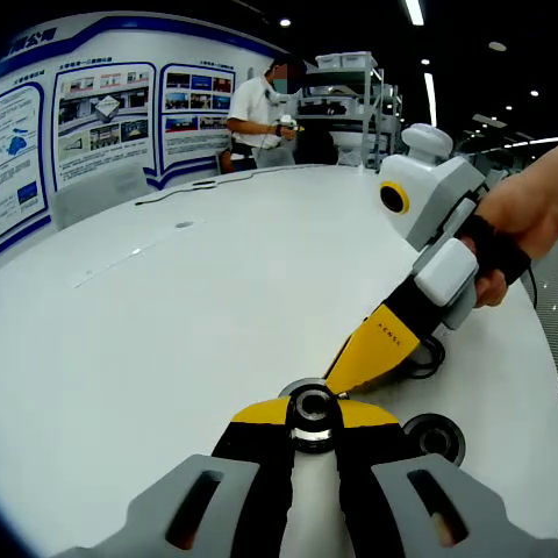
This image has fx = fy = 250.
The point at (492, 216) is 11.4 cm above the table.
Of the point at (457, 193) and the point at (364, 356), the point at (457, 193) is higher.
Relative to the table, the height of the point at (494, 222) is 11.1 cm.
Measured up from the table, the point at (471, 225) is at 10.7 cm.
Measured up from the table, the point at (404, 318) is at 6.3 cm.
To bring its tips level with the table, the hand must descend 2.8 cm.
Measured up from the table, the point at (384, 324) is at 6.0 cm.
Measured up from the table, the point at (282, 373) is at 0.0 cm.
